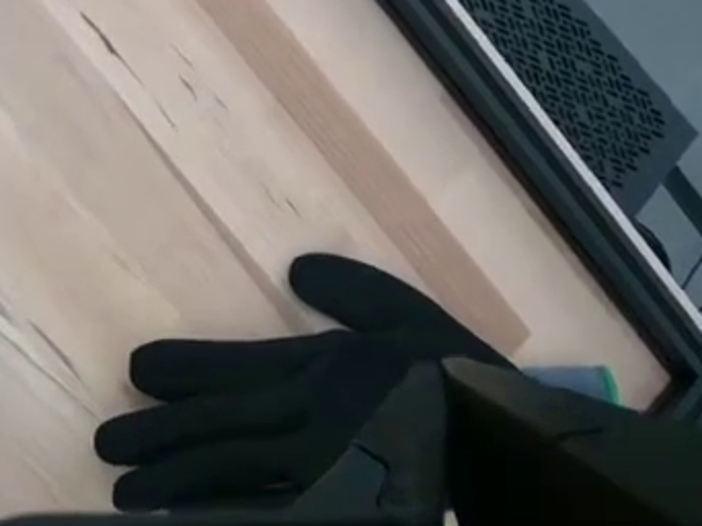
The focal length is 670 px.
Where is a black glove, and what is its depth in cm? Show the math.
Location: (274, 399)
Opposite edges: (121, 476), (433, 302)
Apparent size = √((433 - 121)² + (476 - 302)²) = 357 px
Physical size ≈ 15.5 cm
Depth = focal length · physical size / apparent size = 670 · 15.5 / 357 = 29.1 cm
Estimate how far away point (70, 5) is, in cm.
29.6
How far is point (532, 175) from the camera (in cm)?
35.9
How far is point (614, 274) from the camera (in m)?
0.36
